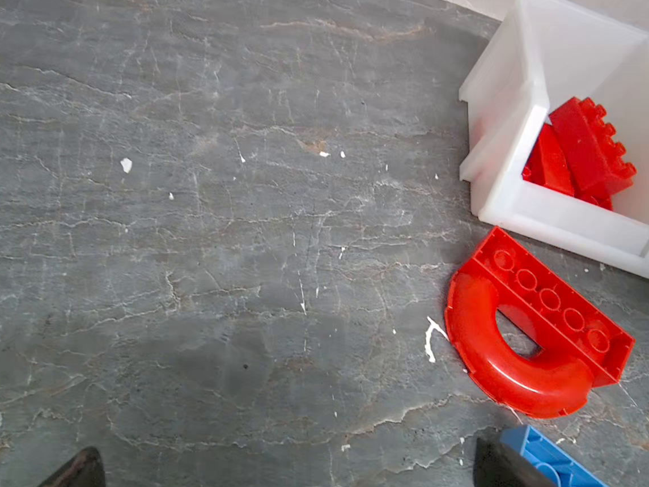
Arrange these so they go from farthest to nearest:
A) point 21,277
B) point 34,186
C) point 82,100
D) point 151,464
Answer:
point 82,100
point 34,186
point 21,277
point 151,464

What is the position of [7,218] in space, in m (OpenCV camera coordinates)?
(-0.168, -0.012, 0.189)

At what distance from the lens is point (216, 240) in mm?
217

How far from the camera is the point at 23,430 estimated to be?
148 millimetres

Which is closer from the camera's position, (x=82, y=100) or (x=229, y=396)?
(x=229, y=396)

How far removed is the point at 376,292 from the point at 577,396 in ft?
0.386

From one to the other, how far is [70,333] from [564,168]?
0.319m

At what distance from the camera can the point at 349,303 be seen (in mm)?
220

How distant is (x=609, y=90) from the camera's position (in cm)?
33.4

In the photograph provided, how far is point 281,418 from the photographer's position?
0.587 feet

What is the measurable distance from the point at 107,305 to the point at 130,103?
0.137 m

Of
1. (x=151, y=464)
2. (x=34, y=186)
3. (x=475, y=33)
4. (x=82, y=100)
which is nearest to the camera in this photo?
(x=151, y=464)

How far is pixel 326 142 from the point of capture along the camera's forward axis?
0.922 feet

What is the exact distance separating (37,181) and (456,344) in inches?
9.91

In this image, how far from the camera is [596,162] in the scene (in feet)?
0.892

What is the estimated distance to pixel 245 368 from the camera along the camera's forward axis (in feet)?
0.610

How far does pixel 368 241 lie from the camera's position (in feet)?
0.807

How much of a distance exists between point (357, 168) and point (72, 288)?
0.190 m

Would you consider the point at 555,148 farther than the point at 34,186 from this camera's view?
Yes

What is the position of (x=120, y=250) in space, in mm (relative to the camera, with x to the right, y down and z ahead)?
(-110, 4, 197)

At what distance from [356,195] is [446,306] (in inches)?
3.47

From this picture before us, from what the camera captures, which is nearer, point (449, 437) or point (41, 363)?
point (41, 363)

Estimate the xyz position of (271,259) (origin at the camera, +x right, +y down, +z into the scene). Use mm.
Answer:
(-32, 9, 220)
